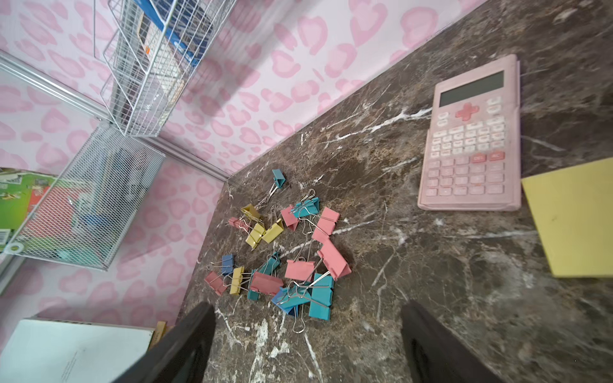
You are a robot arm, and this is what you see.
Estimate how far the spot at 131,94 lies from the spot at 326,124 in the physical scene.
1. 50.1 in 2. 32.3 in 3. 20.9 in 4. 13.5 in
3. 20.9 in
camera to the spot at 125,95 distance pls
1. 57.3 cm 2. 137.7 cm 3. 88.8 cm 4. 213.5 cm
1. 57.3 cm
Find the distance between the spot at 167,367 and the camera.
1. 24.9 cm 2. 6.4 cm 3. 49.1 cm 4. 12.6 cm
2. 6.4 cm
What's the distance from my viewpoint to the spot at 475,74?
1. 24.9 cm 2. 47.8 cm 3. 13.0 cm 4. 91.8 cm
1. 24.9 cm
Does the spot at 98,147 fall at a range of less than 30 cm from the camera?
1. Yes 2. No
2. No
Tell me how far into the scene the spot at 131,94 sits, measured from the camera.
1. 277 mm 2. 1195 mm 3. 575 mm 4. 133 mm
3. 575 mm
